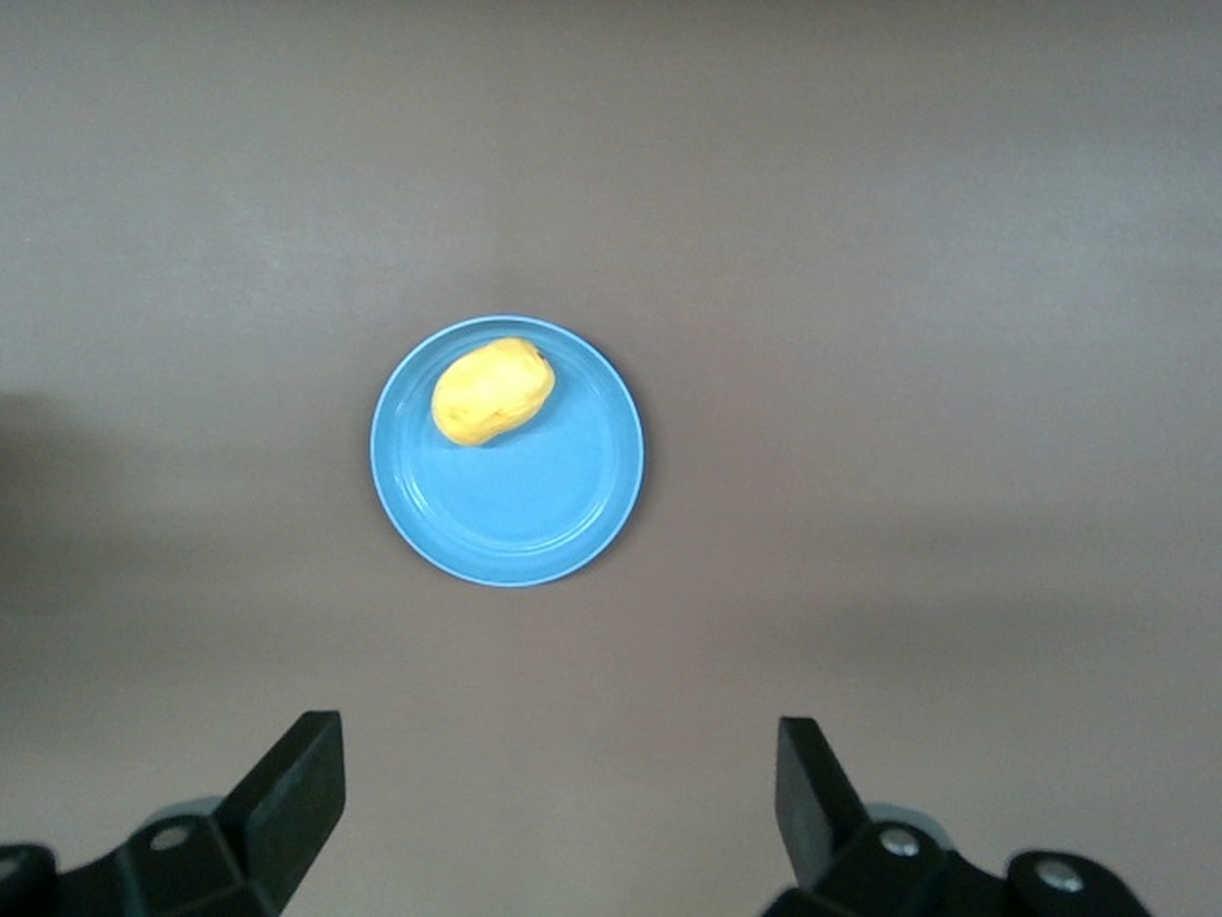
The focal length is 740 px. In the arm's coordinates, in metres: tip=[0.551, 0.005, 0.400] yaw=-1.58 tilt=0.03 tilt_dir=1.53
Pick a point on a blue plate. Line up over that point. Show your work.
Blue plate: pixel (516, 511)
Spot straight below the gripper: (612, 481)
Gap right in the image ≈ -0.073 m
Gap up in the image ≈ -0.023 m
Image right, in the arm's axes = (cos(yaw), sin(yaw)) = (cos(-1.58), sin(-1.58)) = (-0.009, -1.000)
Image up, in the arm's axes = (-sin(yaw), cos(yaw)) = (1.000, -0.009)
Move = gap right × image right + gap up × image up = -0.073 × (-0.009, -1.000) + (-0.023) × (1.000, -0.009) = (-0.022, 0.073) m
Target = tip + move = (0.551, 0.005) + (-0.022, 0.073) = (0.529, 0.078) m
Distance to move = √((-0.022)² + 0.073²) = 0.076 m
Lined up before moving (within 0.02 m)? 0.076 ≥ 0.02, so no
